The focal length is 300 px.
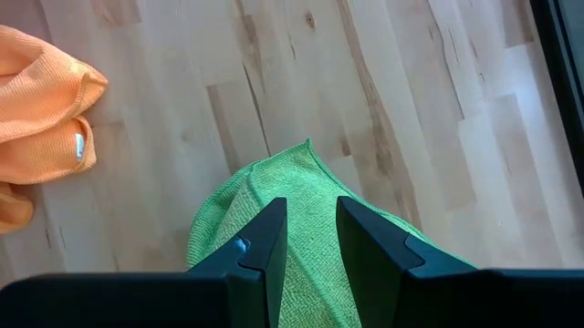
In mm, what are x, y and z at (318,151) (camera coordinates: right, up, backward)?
(31, 11, -323)

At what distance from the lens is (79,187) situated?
292 mm

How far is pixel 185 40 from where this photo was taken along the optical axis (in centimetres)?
30.9

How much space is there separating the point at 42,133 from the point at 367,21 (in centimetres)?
34.3

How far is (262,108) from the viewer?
31.7cm

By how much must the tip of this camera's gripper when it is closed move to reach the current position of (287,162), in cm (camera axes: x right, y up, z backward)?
(-1.2, 1.8, -14.5)

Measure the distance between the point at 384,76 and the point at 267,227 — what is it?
305mm

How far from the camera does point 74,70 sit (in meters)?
0.270

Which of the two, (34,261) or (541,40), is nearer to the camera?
(34,261)

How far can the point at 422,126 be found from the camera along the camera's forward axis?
34.0 centimetres

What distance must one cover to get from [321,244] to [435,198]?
213 millimetres

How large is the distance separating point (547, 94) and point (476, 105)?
97mm

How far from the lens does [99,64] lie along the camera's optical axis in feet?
0.976

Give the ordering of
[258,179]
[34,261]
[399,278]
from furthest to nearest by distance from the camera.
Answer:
1. [34,261]
2. [258,179]
3. [399,278]

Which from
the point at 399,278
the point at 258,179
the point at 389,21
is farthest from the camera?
the point at 389,21

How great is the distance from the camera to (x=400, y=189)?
1.099ft

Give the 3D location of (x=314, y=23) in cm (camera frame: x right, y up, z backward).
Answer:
(2.7, 15.4, -32.8)

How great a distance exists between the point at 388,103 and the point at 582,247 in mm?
302

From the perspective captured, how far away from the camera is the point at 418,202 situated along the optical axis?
1.107ft

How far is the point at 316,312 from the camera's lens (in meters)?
0.167

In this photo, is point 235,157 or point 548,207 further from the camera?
point 548,207

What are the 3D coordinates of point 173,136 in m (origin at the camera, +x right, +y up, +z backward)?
(-0.119, 0.027, -0.305)

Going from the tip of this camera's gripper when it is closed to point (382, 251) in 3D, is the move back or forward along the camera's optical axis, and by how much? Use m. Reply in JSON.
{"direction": "back", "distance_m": 0.041}

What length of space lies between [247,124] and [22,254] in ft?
0.826

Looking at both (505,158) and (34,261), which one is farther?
(505,158)

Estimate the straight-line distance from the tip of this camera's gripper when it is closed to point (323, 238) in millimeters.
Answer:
87

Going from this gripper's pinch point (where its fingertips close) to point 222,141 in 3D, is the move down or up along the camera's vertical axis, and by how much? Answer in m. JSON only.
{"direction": "up", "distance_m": 0.040}
